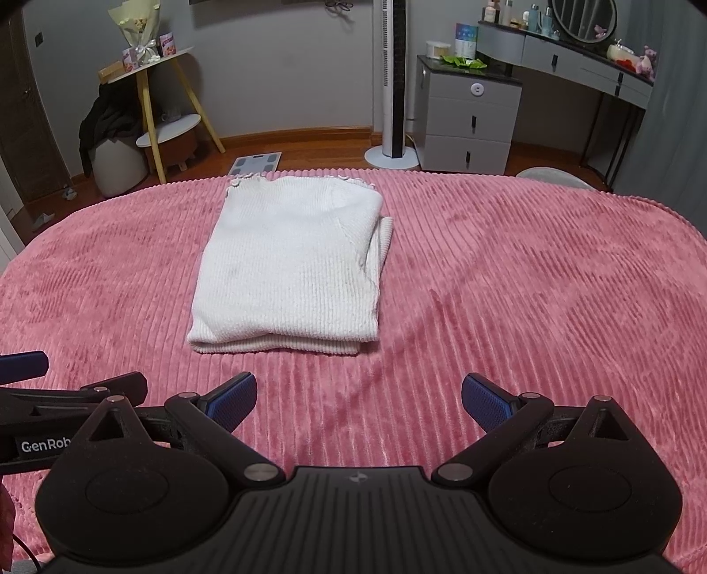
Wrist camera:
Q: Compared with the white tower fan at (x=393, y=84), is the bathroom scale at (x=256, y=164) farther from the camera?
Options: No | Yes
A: Yes
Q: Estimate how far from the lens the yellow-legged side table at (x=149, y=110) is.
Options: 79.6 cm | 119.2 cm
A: 119.2 cm
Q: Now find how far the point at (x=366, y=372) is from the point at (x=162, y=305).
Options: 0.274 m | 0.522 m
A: 0.274 m
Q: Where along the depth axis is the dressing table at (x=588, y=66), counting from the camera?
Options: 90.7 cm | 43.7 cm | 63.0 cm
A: 90.7 cm
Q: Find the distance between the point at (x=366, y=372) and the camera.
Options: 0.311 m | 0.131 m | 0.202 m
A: 0.311 m
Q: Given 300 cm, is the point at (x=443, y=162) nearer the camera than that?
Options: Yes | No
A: Yes
